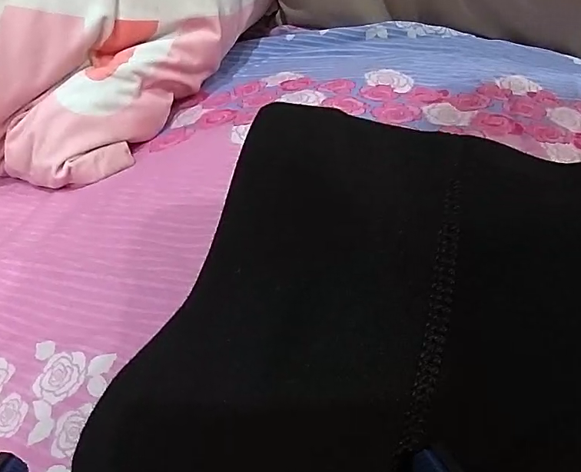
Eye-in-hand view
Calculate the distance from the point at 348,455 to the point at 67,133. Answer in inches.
roughly 10.9 inches

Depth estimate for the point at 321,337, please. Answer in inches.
roughly 4.8 inches

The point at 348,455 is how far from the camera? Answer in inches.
roughly 4.0 inches

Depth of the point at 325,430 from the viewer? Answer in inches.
roughly 4.2 inches

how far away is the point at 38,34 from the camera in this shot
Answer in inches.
roughly 10.5 inches

